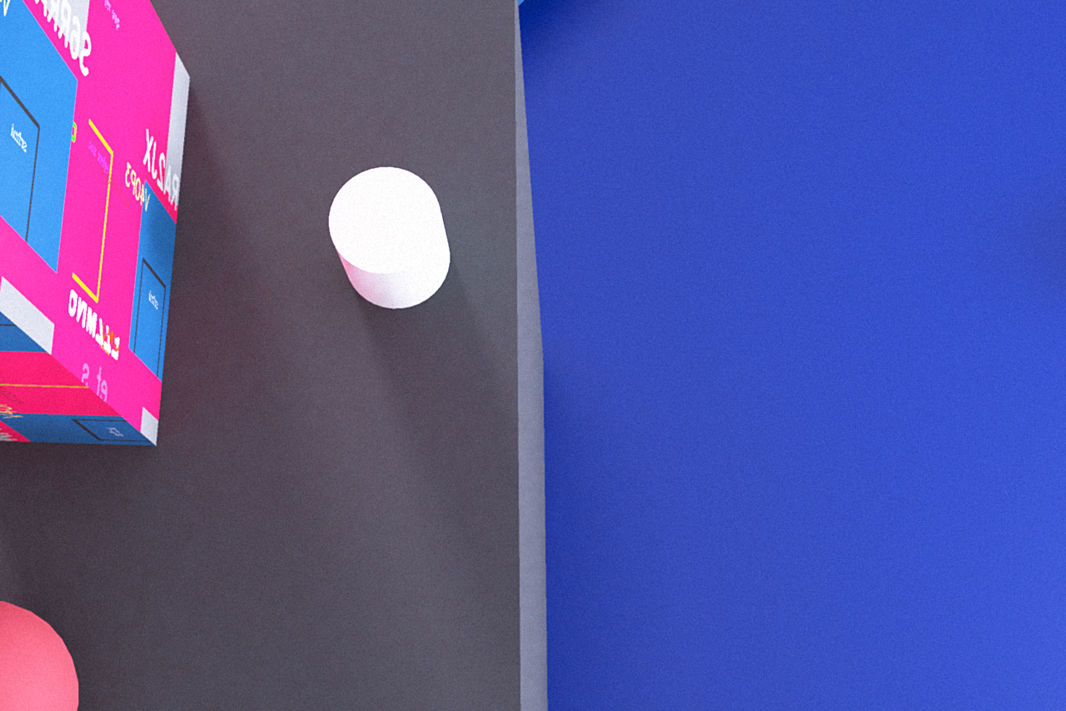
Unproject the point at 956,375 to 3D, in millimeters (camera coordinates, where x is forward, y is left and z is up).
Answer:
(786, -191, -9)

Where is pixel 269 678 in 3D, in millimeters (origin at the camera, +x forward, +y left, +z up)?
(373, 56, -69)

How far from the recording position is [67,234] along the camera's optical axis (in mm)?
316

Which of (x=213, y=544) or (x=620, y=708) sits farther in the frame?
(x=620, y=708)

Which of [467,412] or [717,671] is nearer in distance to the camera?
[467,412]

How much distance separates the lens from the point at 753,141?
816 mm

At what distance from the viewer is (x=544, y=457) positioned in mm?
776

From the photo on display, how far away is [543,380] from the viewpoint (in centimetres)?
78.8

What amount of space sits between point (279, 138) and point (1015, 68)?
51.4cm

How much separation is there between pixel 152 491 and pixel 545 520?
399 millimetres

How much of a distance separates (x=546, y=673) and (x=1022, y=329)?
0.870 ft

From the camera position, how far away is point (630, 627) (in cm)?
76.1

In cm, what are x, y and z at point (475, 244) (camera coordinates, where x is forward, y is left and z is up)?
(39.6, 1.3, 2.5)

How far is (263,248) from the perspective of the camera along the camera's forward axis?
397 mm

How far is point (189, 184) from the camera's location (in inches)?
15.81

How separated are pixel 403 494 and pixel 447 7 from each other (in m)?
0.117

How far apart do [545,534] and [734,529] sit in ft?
0.275

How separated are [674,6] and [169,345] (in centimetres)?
49.5

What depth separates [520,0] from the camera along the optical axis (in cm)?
83.2

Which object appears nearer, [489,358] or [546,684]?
[489,358]

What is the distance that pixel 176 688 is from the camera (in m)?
0.373
